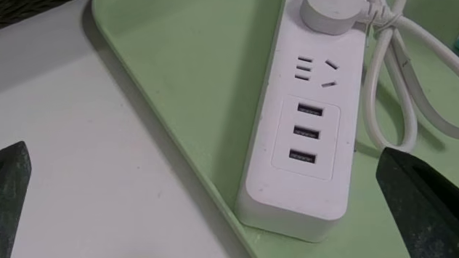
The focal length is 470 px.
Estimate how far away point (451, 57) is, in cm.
24.0
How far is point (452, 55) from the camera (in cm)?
24.0
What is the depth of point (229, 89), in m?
0.28
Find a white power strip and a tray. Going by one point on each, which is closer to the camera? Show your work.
White power strip: pixel (297, 172), depth ≈ 21.8 cm
Tray: pixel (187, 6), depth ≈ 30.9 cm
Depths: 21.8 < 30.9
Answer: white power strip
